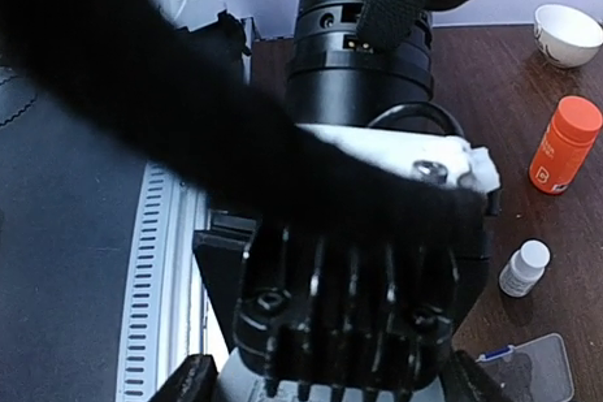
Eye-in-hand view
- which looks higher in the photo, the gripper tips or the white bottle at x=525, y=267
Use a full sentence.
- The white bottle at x=525, y=267 is higher in the photo.
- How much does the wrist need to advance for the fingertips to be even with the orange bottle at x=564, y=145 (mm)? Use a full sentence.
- Measured along the approach axis, the fingertips are short of the orange bottle at x=564, y=145 by 308 mm.
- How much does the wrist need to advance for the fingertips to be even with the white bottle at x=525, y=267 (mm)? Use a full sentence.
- Measured along the approach axis, the fingertips are short of the white bottle at x=525, y=267 by 211 mm.
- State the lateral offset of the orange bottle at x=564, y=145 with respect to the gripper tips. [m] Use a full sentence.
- Centering the tool tip on the orange bottle at x=564, y=145 calls for a sideways translation of 0.247 m right.
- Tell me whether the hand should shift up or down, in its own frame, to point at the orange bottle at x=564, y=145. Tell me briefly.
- Move the gripper down.
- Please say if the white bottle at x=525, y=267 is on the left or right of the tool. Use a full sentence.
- To line up with the white bottle at x=525, y=267, the gripper must shift right.
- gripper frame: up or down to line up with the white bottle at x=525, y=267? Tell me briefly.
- Go down.
